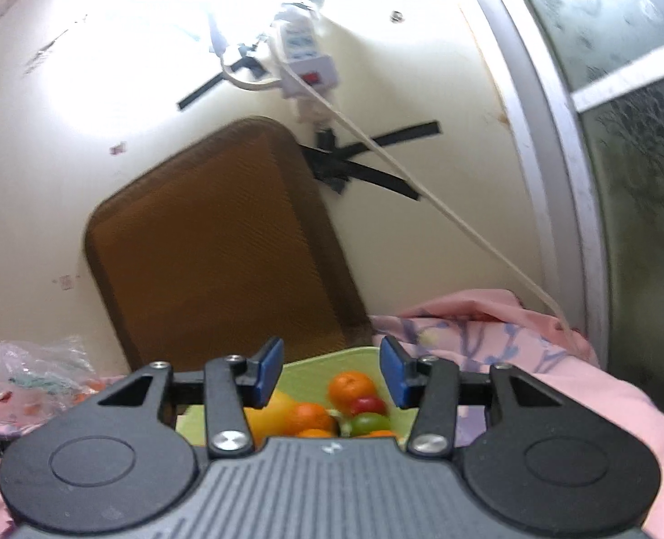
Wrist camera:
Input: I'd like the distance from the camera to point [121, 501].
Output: Maybe 36 millimetres.
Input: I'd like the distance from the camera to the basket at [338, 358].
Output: Maybe 310 millimetres.
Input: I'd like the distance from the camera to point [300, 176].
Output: Maybe 393 millimetres.
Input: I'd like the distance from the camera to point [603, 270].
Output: Maybe 308 millimetres.
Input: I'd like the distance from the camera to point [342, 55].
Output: Maybe 384 millimetres.
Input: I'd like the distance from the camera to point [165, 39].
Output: Maybe 398 millimetres.
